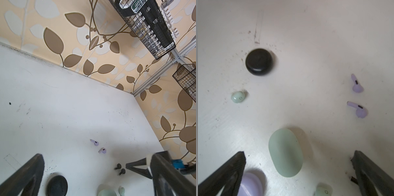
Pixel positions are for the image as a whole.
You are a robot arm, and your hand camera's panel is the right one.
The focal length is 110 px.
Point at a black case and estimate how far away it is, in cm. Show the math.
Position in the image: (259, 61)
Opposite edges: (245, 62), (273, 62)
Span in the image = 273 - 245 = 28 px
Physical span ≈ 4.9 cm
Depth = focal length * physical span / span in the image = 110 * 4.9 / 28 = 19.2 cm
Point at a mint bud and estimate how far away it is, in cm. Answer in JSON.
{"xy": [238, 97], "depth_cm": 18.5}
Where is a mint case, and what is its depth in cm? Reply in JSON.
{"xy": [287, 163], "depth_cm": 16.6}
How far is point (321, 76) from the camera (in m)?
0.202
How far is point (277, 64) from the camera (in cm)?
21.2
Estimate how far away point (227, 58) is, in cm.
21.9
